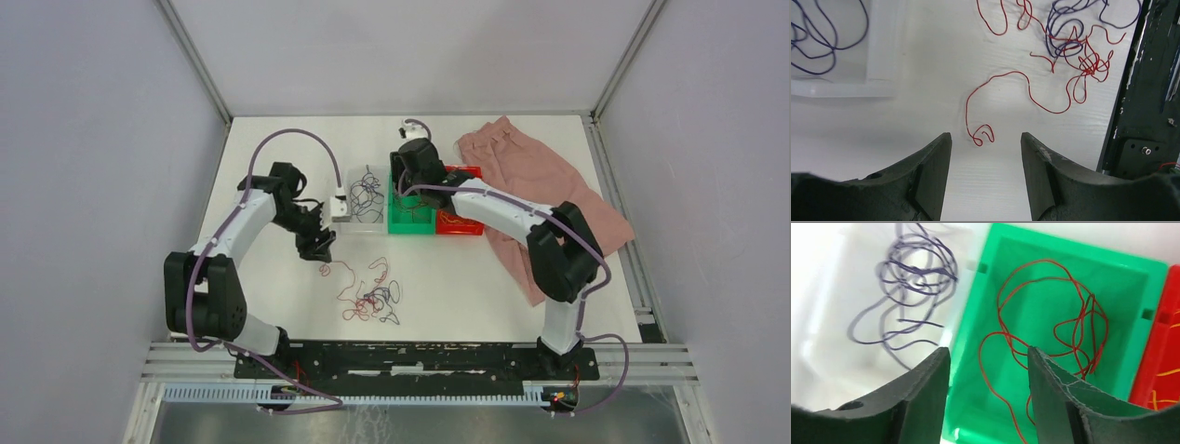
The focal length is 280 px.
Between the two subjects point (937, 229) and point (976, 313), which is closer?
point (976, 313)

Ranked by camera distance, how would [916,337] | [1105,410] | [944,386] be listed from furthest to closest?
1. [916,337]
2. [944,386]
3. [1105,410]

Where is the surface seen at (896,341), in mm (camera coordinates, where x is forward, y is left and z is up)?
(290, 91, -8)

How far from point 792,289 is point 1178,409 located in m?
0.381

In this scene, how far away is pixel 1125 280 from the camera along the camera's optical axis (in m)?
0.193

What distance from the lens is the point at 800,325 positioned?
0.318 metres

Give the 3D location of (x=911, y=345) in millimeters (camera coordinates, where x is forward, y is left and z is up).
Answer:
(287, 75, -12)

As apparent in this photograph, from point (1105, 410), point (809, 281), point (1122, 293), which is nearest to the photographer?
point (1105, 410)

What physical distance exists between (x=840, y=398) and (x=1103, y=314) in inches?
11.07

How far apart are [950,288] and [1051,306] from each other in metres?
0.099

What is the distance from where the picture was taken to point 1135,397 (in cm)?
17.7

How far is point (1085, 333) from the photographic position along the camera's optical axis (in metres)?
0.250

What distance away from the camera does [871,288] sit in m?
0.275

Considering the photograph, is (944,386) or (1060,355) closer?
(944,386)

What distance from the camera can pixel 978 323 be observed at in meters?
0.208

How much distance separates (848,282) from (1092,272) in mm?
200

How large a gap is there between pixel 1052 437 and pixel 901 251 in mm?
250

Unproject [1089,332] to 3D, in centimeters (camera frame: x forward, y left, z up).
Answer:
(24.9, -9.3, 0.1)

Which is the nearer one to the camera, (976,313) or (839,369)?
(976,313)

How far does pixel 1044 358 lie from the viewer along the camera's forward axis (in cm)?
11.9

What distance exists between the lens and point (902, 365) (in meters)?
0.290

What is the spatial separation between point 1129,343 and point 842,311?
0.229 m

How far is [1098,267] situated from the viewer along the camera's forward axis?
0.621 ft
